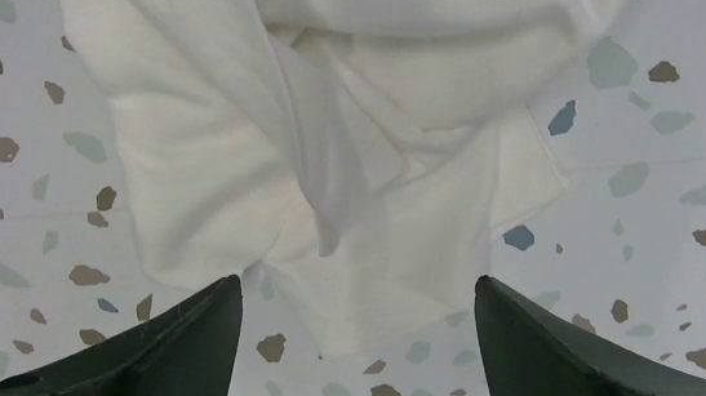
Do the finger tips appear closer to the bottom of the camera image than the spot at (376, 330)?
no
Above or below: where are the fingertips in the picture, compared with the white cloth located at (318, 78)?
below
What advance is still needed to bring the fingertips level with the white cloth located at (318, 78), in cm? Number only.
8.0
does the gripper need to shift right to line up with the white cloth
no
